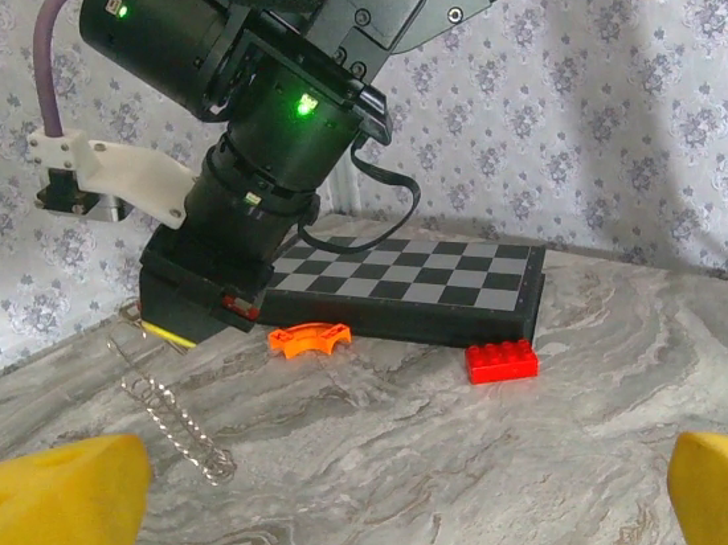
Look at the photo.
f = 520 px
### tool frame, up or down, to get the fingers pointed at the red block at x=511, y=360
It's down.

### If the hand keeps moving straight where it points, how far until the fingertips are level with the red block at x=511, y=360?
About 33.3 centimetres along the axis.

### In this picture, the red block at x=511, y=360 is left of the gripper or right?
The answer is right.

